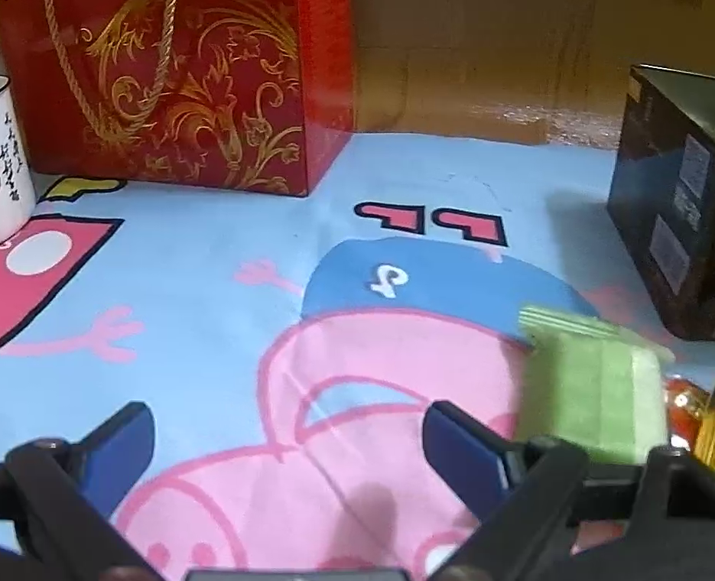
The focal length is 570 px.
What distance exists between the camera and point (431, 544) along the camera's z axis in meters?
0.153

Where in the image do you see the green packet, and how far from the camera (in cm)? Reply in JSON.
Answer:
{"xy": [589, 397], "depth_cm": 16.7}

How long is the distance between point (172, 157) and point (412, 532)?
0.254 metres

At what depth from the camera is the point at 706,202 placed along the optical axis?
189mm

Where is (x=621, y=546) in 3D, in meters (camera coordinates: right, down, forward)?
(0.036, 0.034, 0.066)

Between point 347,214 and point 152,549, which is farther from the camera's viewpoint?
point 347,214

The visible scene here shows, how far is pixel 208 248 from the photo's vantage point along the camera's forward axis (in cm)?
27.2

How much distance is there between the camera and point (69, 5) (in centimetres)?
26.7

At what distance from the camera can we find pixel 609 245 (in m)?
0.273

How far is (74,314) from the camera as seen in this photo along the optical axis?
0.230 metres

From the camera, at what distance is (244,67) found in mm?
276

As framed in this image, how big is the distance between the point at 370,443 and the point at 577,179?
232mm

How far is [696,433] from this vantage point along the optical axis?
0.171 m

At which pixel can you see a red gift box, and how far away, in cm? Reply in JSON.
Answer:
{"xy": [191, 22], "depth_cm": 26.4}

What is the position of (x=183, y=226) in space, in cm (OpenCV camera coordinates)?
(-9.1, -3.4, 28.8)

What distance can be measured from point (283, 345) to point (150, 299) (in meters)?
0.068

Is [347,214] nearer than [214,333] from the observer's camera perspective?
No

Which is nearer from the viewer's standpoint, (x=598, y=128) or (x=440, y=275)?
(x=440, y=275)

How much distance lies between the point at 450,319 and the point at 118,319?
0.462ft
